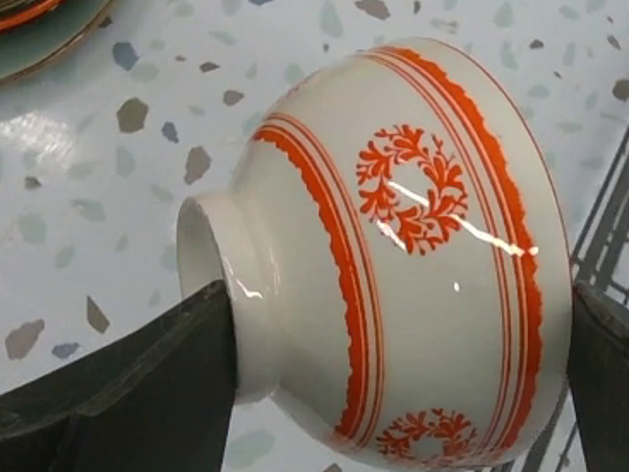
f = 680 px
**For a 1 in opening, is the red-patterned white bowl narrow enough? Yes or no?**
no

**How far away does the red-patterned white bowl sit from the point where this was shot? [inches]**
Depth: 5.1 in.

